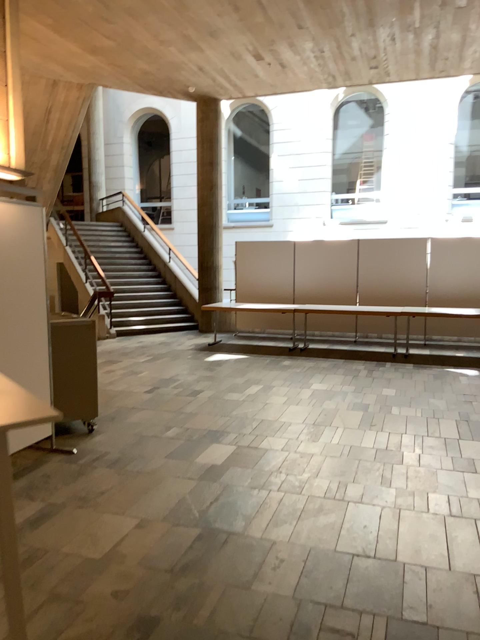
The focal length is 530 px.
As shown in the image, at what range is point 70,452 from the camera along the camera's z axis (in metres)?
4.15

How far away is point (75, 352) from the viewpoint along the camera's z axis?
14.6 feet

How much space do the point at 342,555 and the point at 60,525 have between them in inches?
62.4

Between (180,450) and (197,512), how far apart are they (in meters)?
1.01

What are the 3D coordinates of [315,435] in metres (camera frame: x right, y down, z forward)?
(0.65, 1.04, 4.53)

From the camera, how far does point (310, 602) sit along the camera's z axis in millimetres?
2357

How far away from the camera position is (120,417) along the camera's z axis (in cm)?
489

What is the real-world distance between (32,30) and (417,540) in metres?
4.43

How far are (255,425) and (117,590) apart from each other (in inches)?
96.3

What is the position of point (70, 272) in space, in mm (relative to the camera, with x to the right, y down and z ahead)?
(-1381, -331, 4355)

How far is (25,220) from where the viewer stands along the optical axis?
3842 mm

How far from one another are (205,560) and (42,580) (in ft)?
2.55

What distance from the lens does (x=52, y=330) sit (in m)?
4.25

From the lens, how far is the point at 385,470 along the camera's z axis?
3830mm

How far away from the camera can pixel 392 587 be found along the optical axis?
8.07 feet

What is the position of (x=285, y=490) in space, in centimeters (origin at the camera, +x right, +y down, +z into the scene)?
(30, 117, 352)

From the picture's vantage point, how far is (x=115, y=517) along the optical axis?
124 inches
